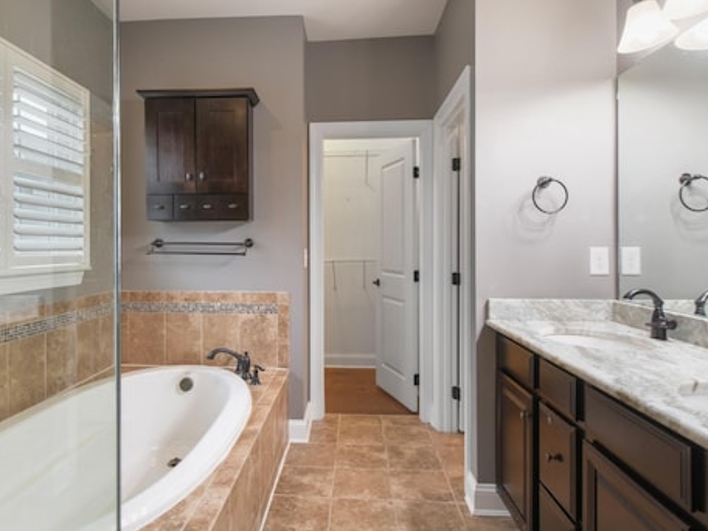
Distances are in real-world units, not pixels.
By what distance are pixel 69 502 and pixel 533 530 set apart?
5.11 feet

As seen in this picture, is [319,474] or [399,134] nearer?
[319,474]

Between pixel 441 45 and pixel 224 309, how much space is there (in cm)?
216

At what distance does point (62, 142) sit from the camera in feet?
4.69

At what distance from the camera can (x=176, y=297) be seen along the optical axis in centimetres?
246

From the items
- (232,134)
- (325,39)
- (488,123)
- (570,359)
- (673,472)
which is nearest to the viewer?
(673,472)

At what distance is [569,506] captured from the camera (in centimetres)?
130

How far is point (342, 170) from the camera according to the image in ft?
13.4

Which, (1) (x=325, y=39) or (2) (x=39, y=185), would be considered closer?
(2) (x=39, y=185)

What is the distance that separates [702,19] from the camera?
4.98 ft

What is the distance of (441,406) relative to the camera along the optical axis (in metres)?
2.76

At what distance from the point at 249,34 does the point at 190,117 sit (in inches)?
26.4

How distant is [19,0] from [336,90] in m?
1.85

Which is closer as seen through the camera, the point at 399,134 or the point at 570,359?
the point at 570,359

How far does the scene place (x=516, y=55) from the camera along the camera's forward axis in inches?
73.8

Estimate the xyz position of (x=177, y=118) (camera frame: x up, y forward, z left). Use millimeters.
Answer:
(875, 2290, 1058)

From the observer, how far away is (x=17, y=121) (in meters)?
1.30

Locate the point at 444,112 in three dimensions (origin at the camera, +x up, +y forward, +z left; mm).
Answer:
(921, 2454, -530)

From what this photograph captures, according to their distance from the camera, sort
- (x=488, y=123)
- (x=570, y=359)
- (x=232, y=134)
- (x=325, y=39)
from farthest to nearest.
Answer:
1. (x=325, y=39)
2. (x=232, y=134)
3. (x=488, y=123)
4. (x=570, y=359)

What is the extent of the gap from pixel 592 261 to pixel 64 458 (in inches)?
87.2

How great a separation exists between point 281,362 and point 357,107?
181 centimetres

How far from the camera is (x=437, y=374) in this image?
2770mm

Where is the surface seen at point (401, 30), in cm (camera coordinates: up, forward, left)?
(159, 272, -30)
